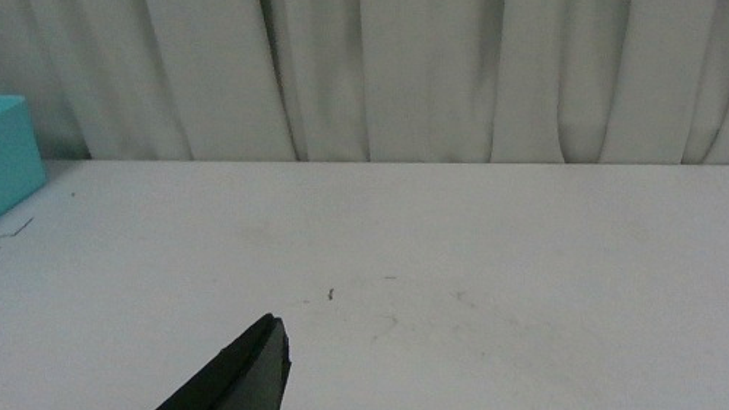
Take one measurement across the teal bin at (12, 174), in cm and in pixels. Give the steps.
Physical size ≈ 11.4 cm
Opposite edges: (13, 97), (13, 206)
Apparent size = 206 − 97 = 109 px
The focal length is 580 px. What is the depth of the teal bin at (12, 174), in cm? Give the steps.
Depth = focal length × physical size / apparent size = 580 × 11.4 / 109 = 60.7 cm
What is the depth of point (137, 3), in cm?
58.4
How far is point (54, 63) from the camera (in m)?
0.617
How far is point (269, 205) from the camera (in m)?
0.610
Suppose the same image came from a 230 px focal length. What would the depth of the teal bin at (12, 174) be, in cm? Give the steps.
Depth = focal length × physical size / apparent size = 230 × 11.4 / 109 = 24.1 cm
